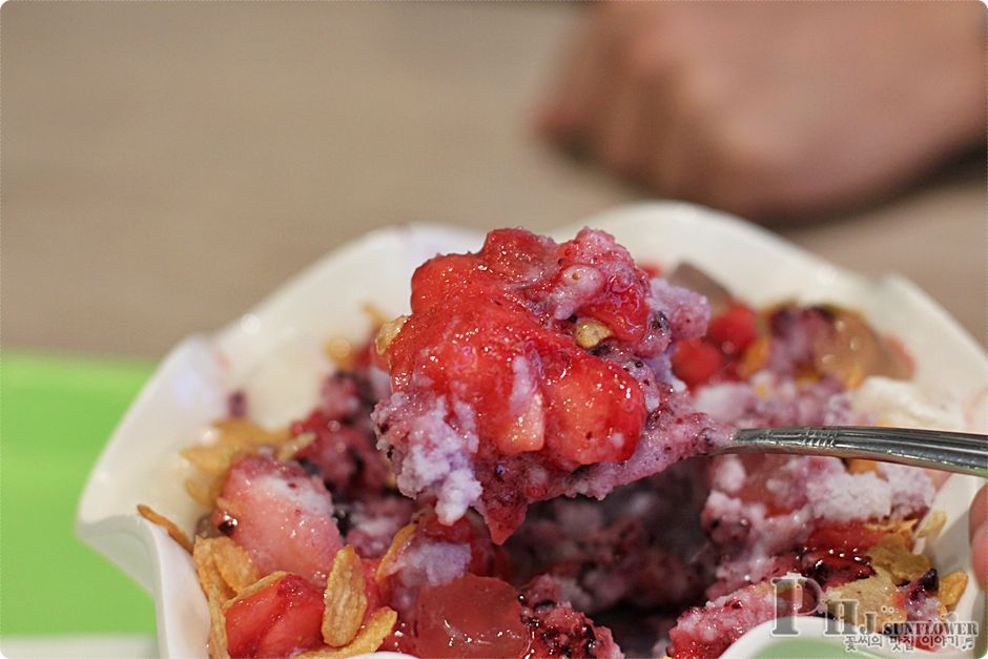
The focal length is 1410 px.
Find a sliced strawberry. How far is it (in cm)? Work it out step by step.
Position in the image: (280, 517)
Edges: (231, 469), (330, 568)
Span in the image = √((330 - 231)² + (568 - 469)²) = 140 px
Physical span ≈ 2.5 cm
Distance from the camera = focal length · physical span / span in the image = 1410 · 2.5 / 140 = 25.2 cm
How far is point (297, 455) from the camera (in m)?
0.269
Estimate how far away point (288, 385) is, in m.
0.306
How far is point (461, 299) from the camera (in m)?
0.234
